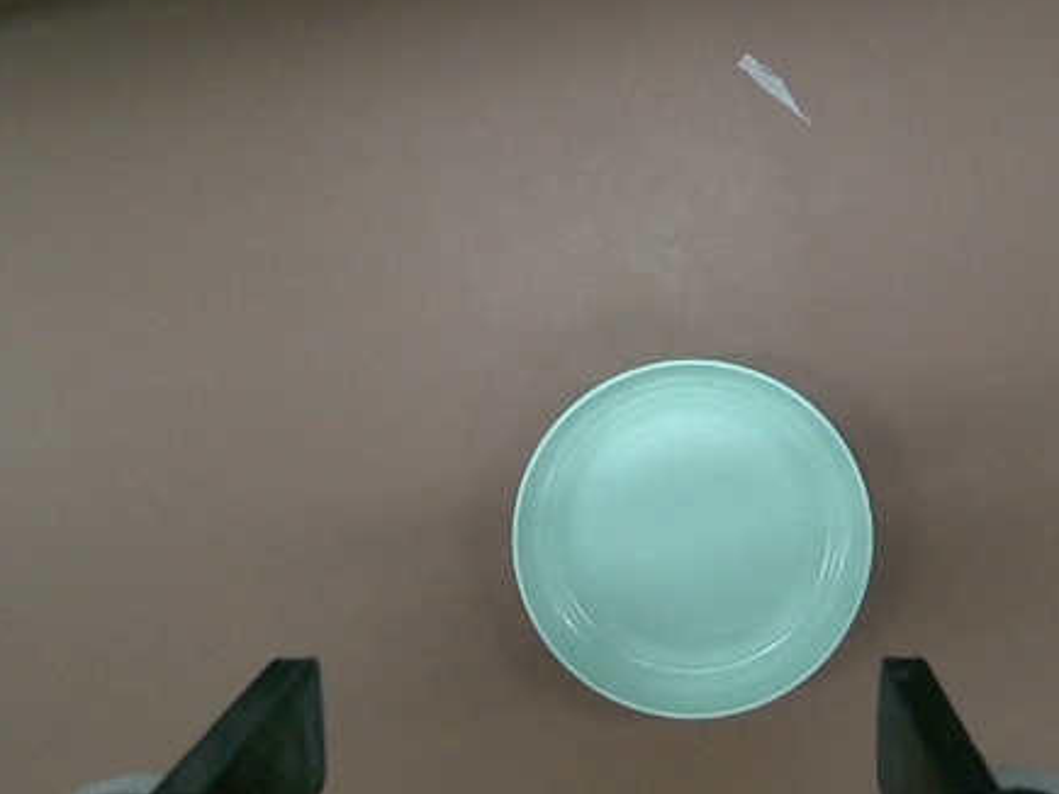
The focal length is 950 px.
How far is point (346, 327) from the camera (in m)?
0.548
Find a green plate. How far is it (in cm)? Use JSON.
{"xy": [690, 512], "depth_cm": 54.0}
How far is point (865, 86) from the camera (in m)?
0.542
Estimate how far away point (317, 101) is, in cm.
54.9
